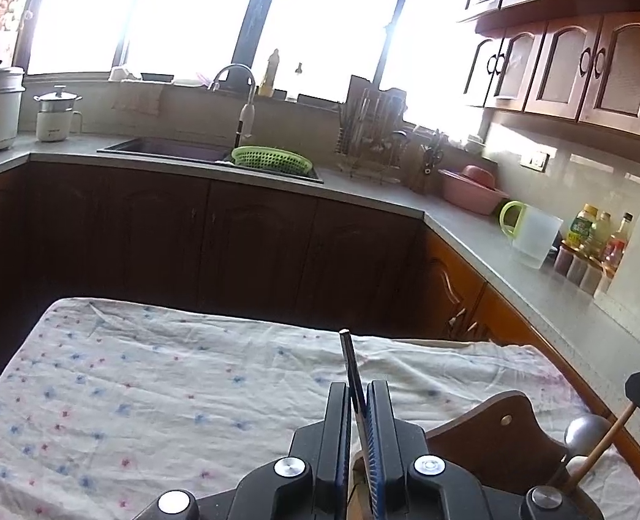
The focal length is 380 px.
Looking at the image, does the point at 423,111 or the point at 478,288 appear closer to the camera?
the point at 478,288

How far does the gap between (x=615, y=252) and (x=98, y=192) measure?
163.7cm

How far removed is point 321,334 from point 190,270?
0.862 metres

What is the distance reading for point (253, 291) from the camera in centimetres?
130.0

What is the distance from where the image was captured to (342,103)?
58.63 inches

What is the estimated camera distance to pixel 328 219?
1.231m

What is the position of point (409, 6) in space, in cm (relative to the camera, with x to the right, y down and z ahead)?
(41.7, -132.9, 159.3)

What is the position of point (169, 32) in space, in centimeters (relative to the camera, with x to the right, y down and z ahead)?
(-77.2, -114.6, 153.5)

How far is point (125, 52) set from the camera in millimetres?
1522

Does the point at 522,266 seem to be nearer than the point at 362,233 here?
Yes

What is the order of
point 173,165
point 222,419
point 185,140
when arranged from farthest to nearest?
point 185,140 → point 173,165 → point 222,419

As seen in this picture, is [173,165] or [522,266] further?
[173,165]

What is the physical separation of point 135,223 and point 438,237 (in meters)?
0.982

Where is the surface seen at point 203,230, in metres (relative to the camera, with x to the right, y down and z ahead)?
(-0.381, -0.100, 1.195)

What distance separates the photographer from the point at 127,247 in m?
1.174

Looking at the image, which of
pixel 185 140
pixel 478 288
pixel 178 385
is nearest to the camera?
pixel 178 385

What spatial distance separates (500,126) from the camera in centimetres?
176.8

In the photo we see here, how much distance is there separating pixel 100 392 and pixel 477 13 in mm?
1838

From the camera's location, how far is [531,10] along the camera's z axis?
1.016m

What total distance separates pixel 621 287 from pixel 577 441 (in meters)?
0.807

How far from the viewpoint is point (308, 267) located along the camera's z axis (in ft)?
4.230

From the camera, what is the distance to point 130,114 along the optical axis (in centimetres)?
147.3

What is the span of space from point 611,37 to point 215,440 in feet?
4.367
